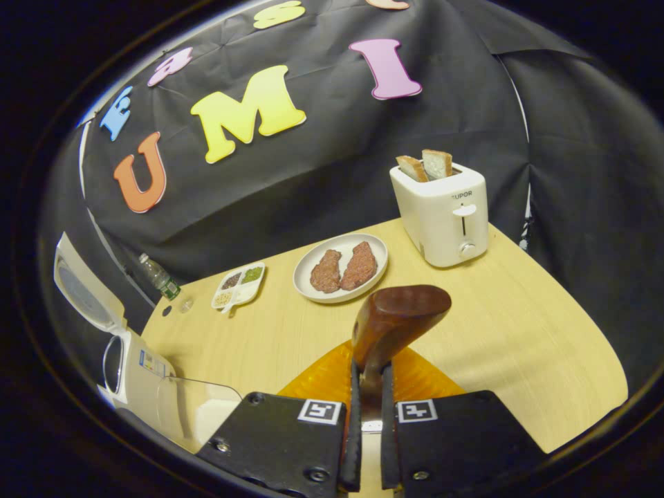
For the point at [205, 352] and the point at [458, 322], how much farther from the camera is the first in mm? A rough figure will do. 127
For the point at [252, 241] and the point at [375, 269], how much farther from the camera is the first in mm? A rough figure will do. 326
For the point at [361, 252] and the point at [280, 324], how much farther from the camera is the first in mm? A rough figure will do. 77
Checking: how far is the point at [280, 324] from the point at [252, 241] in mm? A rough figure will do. 431
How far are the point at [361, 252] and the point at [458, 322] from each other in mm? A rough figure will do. 256
